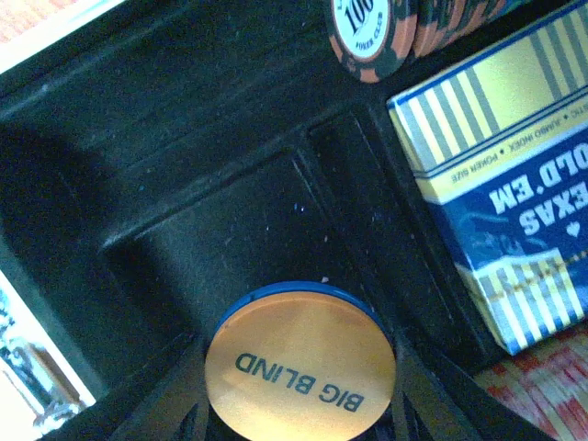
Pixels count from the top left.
Input: Tell me the distance from the camera to the surface at (396, 253). I need it in inches. Round it.
Output: 5
Input: Estimate depth: the surface at (64, 394). I need it in inches. Round it.
Output: 5
Input: Please tell me the depth of the surface at (399, 181) as seen from the camera. I need it in inches. Round it.
Output: 5
Input: The surface at (399, 181) from the surface at (499, 52), distance? I need it in inches. Round it.
Output: 2
Input: Camera distance of the surface at (499, 52)? I need it in inches. Round it.
Output: 4
